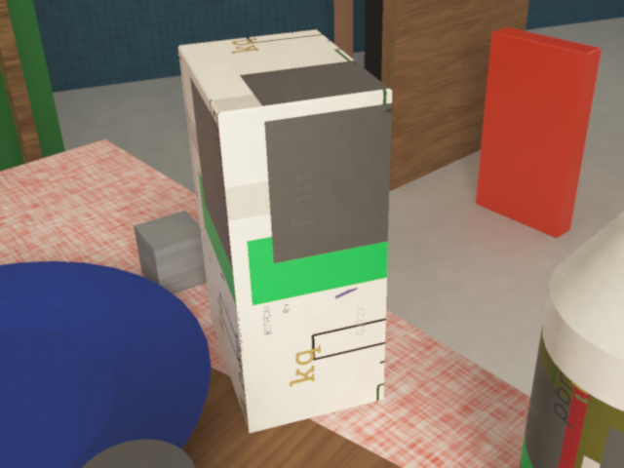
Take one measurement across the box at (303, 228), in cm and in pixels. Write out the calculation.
Real span ≈ 17.9 cm
Opposite edges: (280, 34), (326, 412)
Span in pixels = √((326 − 280)² + (412 − 34)²) = 381 px
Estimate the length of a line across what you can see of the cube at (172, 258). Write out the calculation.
Real span ≈ 4.7 cm
Opposite edges: (165, 217), (178, 292)
Span in pixels = √((178 − 165)² + (292 − 217)²) = 76 px
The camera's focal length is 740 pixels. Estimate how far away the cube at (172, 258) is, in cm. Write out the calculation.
Depth = focal length × real span ÷ span in pixels = 740 × 4.7 ÷ 76 = 45.8 cm
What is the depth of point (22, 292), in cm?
42.9
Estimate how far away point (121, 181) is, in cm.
57.7
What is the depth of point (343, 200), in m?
0.297
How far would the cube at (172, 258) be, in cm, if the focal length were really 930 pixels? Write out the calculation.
Depth = focal length × real span ÷ span in pixels = 930 × 4.7 ÷ 76 = 57.5 cm
